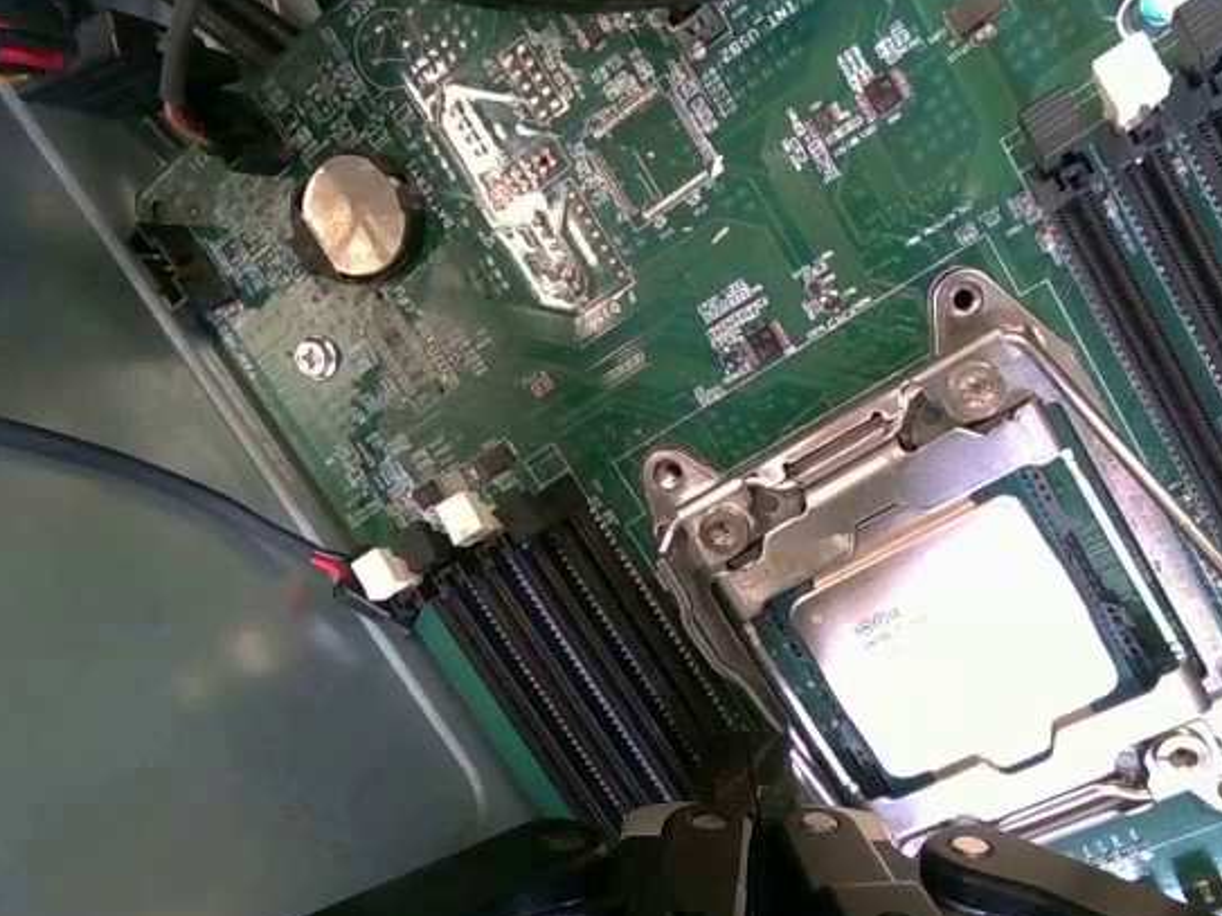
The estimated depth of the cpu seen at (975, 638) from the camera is 14.5 cm.
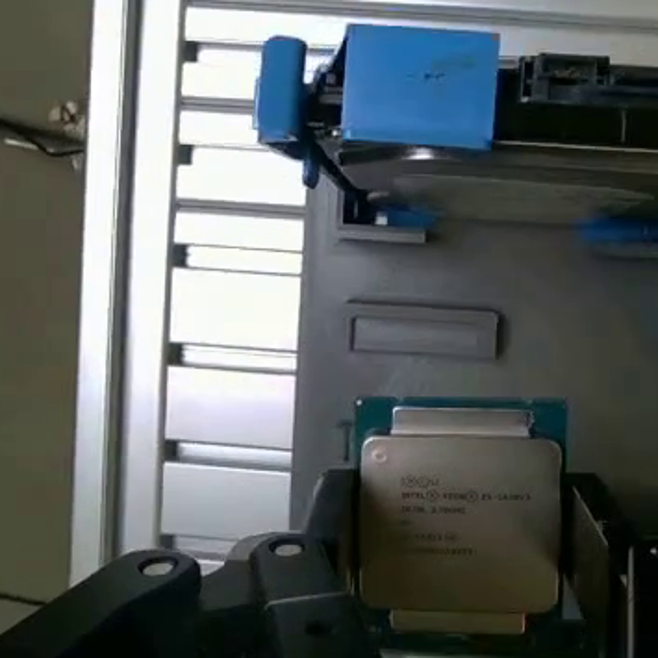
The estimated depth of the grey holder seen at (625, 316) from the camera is 27.1 cm.
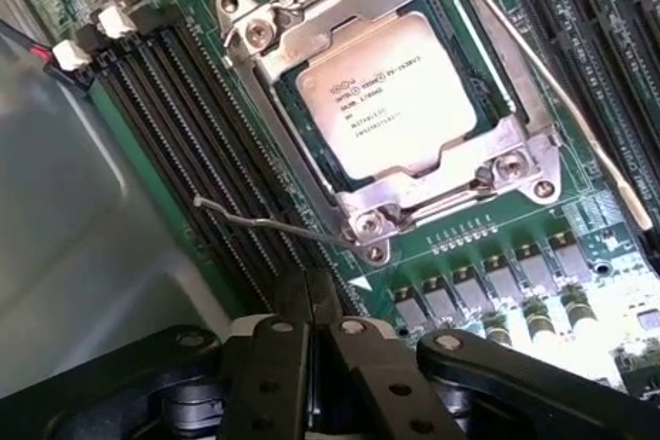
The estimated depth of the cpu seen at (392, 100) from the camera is 16.4 cm.
